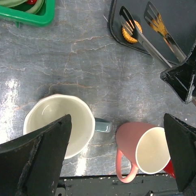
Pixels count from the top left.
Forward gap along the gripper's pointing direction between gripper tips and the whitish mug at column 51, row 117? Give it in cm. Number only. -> 7.9
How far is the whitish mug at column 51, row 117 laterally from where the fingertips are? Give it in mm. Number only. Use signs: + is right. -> -119
